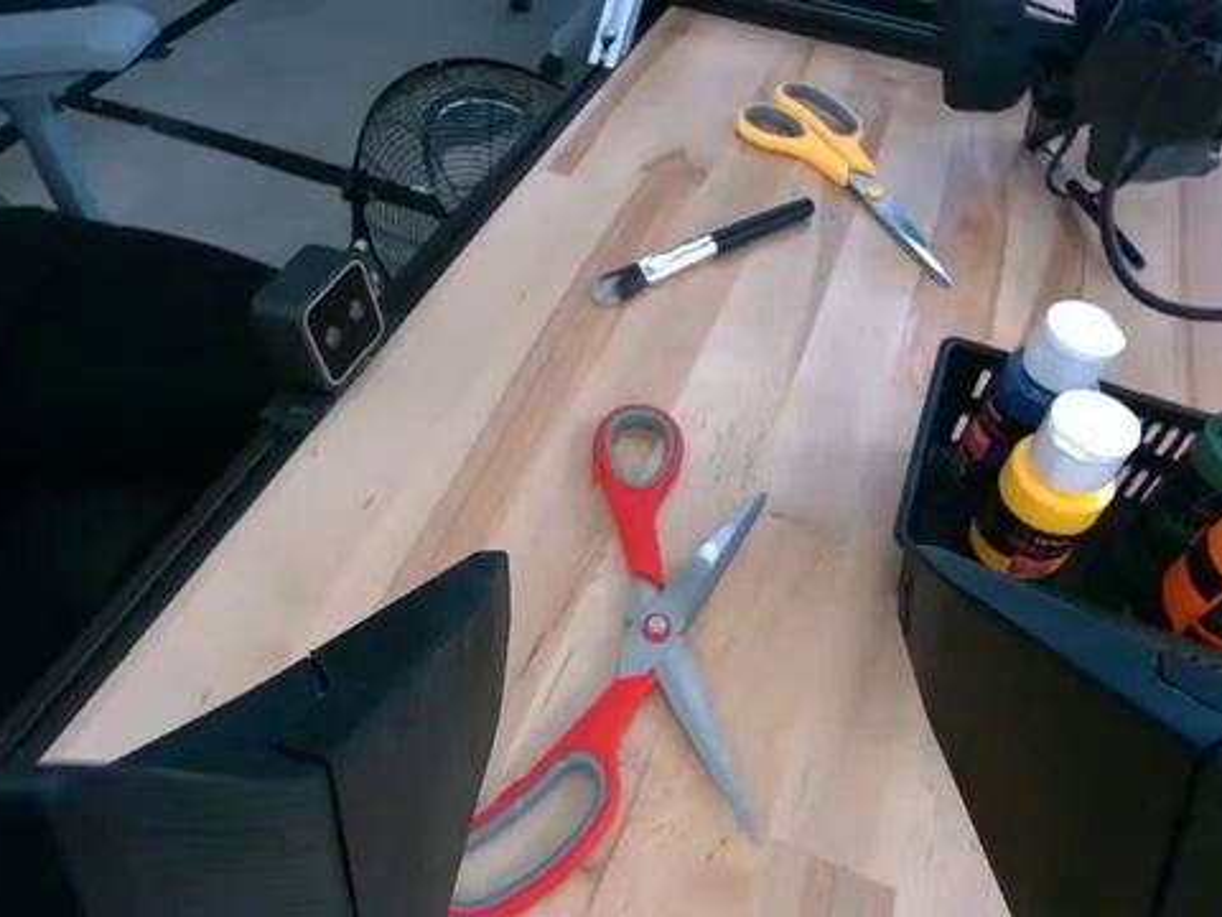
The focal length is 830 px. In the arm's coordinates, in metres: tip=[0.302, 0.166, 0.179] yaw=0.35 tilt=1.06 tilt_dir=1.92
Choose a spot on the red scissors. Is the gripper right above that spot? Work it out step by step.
Red scissors: at (653, 625)
Going straight down, the gripper lands at: (681, 909)
Offset right in the picture ≈ -0.008 m
Offset up in the picture ≈ 0.094 m
Picture right, in the arm's axes = (cos(yaw), sin(yaw)) = (cos(0.35), sin(0.35)) = (0.939, 0.343)
Picture up, in the arm's axes = (-sin(yaw), cos(yaw)) = (-0.343, 0.939)
Move = offset right × picture right + offset up × picture up = -0.008 × (0.939, 0.343) + 0.094 × (-0.343, 0.939) = (-0.040, 0.086) m
Target = tip + move = (0.302, 0.166) + (-0.040, 0.086) = (0.262, 0.252) m
Distance to move = √((-0.040)² + 0.086²) = 0.095 m
Lined up (within 0.02 m)? 0.095 ≥ 0.02, so no
